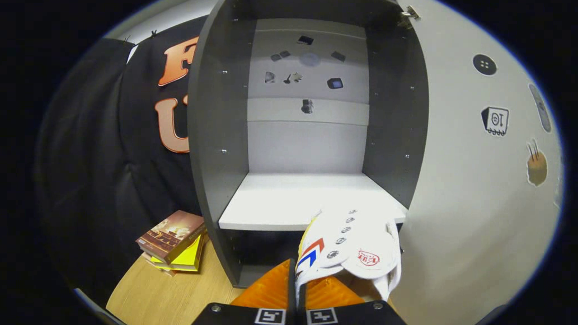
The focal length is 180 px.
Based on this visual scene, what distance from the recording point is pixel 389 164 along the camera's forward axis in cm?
36.8

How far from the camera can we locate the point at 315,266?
10.8 cm

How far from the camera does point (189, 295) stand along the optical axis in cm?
32.1

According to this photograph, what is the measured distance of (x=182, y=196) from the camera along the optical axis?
74.6 cm

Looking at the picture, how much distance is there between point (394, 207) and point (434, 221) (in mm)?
112

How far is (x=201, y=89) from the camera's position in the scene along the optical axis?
0.682 feet

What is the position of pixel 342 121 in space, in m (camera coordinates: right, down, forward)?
(0.149, -0.138, 0.494)

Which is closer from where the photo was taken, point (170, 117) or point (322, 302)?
point (322, 302)

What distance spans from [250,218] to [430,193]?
286 mm

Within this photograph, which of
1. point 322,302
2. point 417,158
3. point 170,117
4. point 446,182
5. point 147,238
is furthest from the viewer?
point 170,117

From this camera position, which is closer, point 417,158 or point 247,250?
point 417,158

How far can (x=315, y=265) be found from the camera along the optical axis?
0.11 m

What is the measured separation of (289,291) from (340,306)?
3.8 centimetres

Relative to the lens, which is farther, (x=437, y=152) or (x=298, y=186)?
(x=298, y=186)

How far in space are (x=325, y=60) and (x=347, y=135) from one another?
0.885 ft

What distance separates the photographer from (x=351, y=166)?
53.3 cm

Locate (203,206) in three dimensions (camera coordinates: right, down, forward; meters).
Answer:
(-0.126, 0.069, 0.239)

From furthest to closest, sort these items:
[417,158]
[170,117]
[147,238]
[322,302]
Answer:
[170,117] > [147,238] > [417,158] > [322,302]

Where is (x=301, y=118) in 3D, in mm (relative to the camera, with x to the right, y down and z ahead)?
(33, -142, 497)

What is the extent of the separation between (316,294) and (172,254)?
1.669 feet

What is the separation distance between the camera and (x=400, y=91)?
304 millimetres

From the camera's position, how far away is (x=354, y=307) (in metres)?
0.06

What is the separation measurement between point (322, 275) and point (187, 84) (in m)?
0.81
